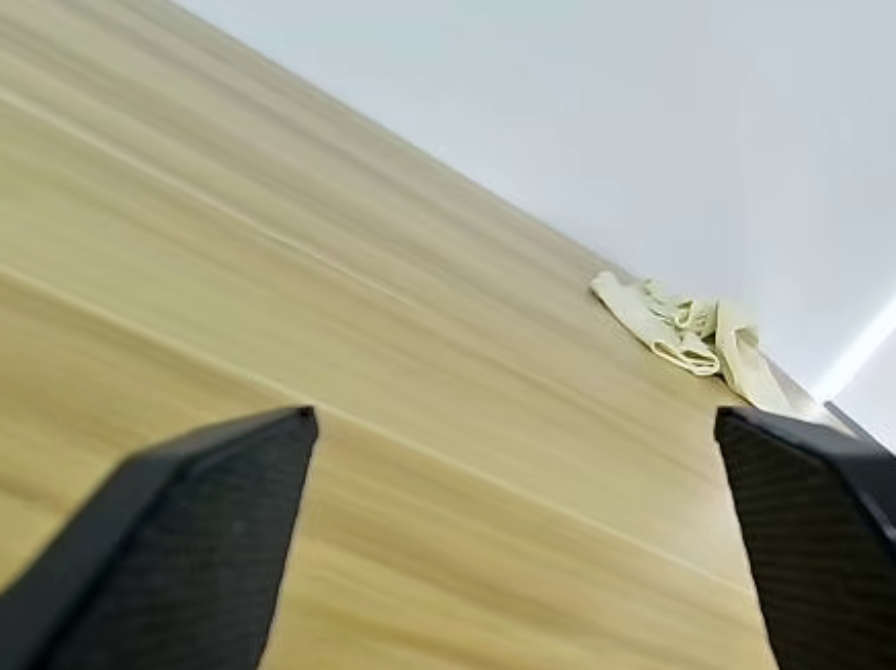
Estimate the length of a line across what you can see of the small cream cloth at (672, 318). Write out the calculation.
Real span ≈ 18.6 cm
Edge pixels: (595, 279), (767, 367)
Span in the image = √((767 - 595)² + (367 - 279)²) = 193 px
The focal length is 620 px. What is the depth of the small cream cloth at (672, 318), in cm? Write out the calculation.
Depth = focal length · real span / span in the image = 620 · 18.6 / 193 = 59.8 cm
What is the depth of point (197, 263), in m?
0.23
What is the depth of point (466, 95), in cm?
59.9
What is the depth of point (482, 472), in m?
0.22
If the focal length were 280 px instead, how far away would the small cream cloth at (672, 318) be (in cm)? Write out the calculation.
Depth = focal length · real span / span in the image = 280 · 18.6 / 193 = 27.0 cm
